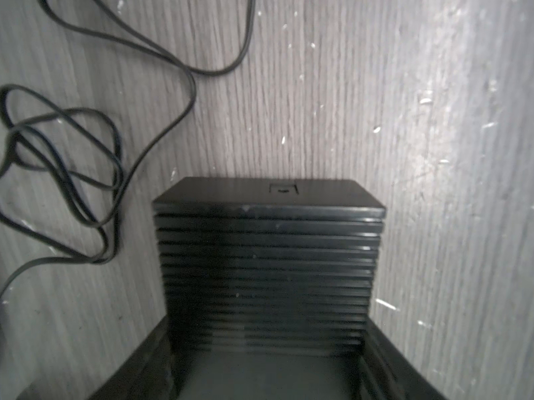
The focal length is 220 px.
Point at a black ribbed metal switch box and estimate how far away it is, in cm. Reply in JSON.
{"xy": [269, 247], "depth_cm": 6.5}
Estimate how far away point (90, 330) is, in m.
0.129
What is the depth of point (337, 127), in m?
0.083
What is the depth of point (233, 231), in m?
0.065
